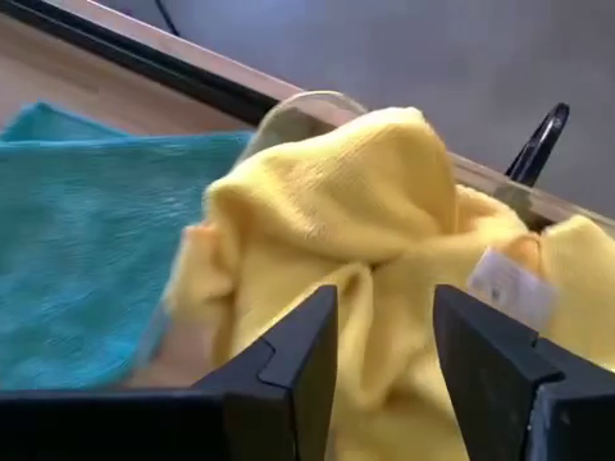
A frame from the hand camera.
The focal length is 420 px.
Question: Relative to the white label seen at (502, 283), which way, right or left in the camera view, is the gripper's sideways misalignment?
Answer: left

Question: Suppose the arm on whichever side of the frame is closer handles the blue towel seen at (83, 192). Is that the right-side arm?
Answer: no

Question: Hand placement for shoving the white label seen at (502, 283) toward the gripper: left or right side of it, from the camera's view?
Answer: right

